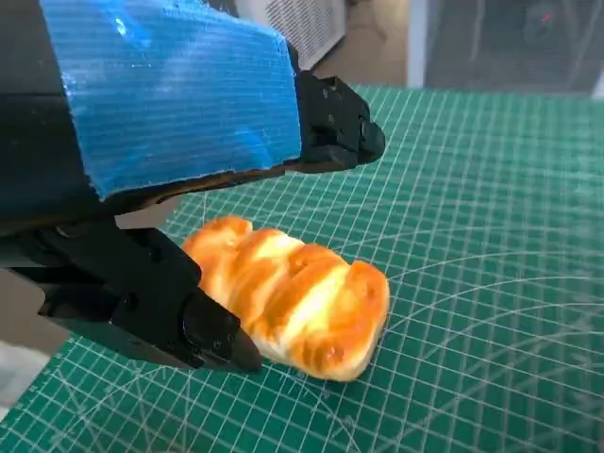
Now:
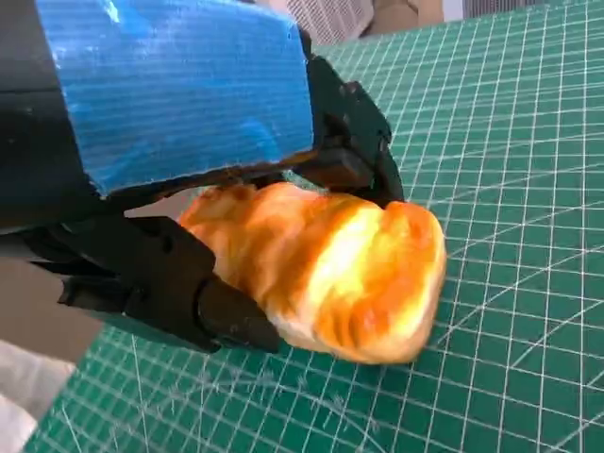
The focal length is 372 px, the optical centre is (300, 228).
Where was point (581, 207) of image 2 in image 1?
[483, 256]
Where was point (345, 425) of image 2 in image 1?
[303, 395]
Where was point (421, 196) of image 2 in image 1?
[374, 230]
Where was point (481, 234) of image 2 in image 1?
[415, 266]
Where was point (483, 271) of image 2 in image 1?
[412, 292]
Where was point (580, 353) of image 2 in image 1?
[466, 355]
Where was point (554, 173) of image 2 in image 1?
[470, 228]
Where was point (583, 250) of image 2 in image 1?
[479, 286]
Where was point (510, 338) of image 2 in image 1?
[424, 342]
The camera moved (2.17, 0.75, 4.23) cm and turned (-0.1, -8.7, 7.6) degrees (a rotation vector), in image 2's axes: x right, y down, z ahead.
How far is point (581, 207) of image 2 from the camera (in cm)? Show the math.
Match in image 1: (483, 256)
Lens distortion: small
With the camera's turn undone = (483, 256) rotated by (0.1, 8.7, -7.6) degrees = (562, 227)
Parallax in y = 227 − 207 = 20 px
Pixels from centre = 227 − 228 = -1 px
Depth = (focal length × move down − pixels from centre × move ahead) / parallax = (372 × 0.75 − (-1) × 4.23) / 20 = (279 − (-4.23)) / 20 = 283.23 / 20 = 14.2 cm
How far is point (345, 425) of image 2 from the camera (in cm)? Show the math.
Match in image 1: (303, 395)
Lens distortion: small
With the camera's turn undone = (303, 395) rotated by (0.1, 8.7, -7.6) degrees = (382, 391)
Parallax in x = 382 − 345 = 37 px
Pixels from centre = 382 − 300 = 82 px
Depth = (focal length × move right − pixels from centre × move ahead) / parallax = (372 × 2.17 − 82 × 4.23) / 37 = (807.24 − 346.86) / 37 = 460.38 / 37 = 12.4 cm
